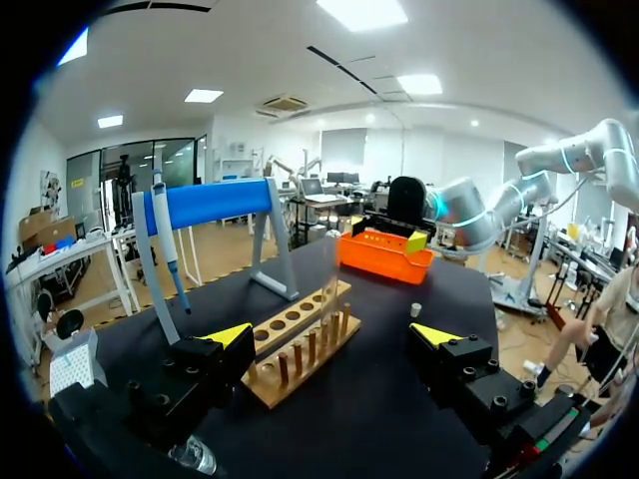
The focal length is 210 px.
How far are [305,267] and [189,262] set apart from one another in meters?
2.431

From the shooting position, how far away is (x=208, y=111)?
3.237m

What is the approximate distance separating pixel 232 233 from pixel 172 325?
3714mm

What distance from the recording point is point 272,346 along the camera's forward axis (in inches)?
13.09

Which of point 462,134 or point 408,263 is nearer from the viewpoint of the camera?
point 408,263

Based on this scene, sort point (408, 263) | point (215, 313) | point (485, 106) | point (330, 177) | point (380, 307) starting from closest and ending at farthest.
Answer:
point (215, 313)
point (380, 307)
point (408, 263)
point (485, 106)
point (330, 177)

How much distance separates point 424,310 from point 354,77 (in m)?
3.260

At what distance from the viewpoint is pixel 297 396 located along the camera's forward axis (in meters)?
0.243

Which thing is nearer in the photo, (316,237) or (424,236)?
(424,236)

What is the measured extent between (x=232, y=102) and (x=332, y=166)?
3603 mm

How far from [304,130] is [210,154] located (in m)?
2.902

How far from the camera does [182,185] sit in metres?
4.461

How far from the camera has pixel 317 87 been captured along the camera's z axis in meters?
2.753

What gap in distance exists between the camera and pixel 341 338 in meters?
0.349

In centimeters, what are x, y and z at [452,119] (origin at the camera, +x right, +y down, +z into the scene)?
(246.3, -263.3, 313.7)

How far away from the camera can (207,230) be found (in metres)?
3.761

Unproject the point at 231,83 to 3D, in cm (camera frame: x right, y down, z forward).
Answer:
(-152.8, -257.5, 223.9)

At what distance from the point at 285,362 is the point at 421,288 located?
440 mm

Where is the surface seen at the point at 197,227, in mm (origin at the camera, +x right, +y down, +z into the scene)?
(-2875, -498, 3926)

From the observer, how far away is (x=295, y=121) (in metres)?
4.546

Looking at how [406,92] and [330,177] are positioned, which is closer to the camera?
[406,92]

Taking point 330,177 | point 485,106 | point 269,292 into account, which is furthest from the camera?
point 330,177

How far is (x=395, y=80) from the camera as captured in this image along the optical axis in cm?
224.1
